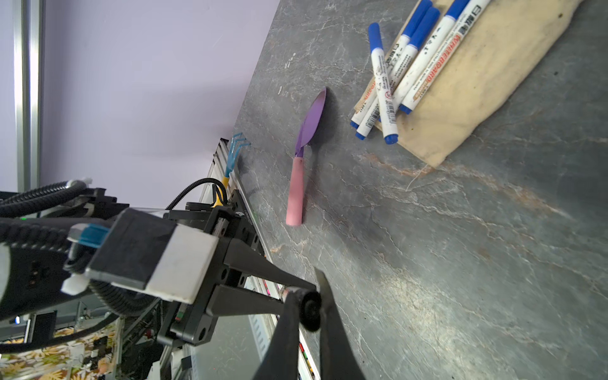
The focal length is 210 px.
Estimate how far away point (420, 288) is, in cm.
20.4
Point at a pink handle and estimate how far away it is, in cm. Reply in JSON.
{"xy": [296, 184], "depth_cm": 32.6}
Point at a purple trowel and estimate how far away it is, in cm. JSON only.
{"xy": [311, 122], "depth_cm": 31.4}
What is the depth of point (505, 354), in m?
0.157
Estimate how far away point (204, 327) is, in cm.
16.2
